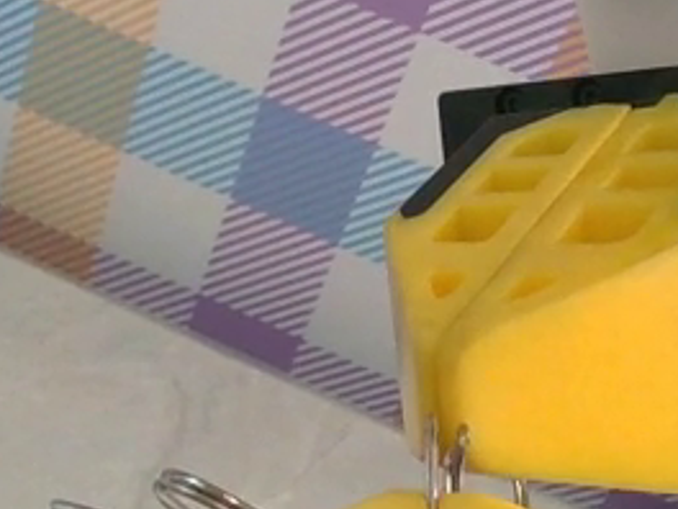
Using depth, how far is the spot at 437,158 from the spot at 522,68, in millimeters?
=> 88 mm.
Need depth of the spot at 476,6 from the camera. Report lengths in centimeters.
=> 63.9 cm.
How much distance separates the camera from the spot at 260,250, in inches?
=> 30.3 in.
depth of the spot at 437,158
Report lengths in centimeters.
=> 69.4 cm.
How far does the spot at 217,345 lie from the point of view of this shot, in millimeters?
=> 818 mm.
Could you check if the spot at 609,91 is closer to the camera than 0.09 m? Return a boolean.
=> False
